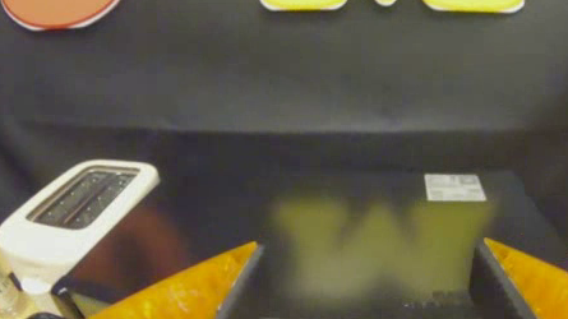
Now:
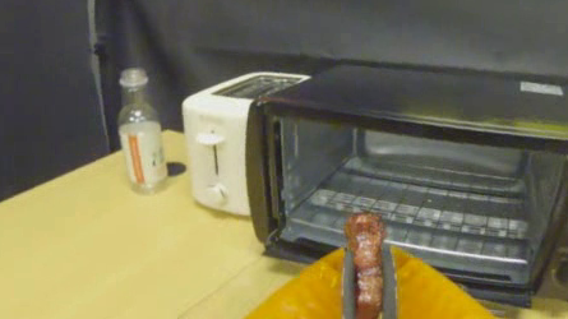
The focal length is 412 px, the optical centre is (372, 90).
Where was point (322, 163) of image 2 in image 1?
hidden
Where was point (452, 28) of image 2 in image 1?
[322, 82]
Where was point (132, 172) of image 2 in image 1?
out of view
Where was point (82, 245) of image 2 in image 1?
out of view
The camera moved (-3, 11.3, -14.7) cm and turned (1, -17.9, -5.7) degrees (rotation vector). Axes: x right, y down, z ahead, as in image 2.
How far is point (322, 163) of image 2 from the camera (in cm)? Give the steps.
Match in image 1: hidden, so can't triangulate
Depth ≈ 45.5 cm
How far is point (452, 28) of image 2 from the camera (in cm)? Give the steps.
Match in image 1: (322, 82)
Lens distortion: too large to triangulate
Depth ≈ 64.7 cm
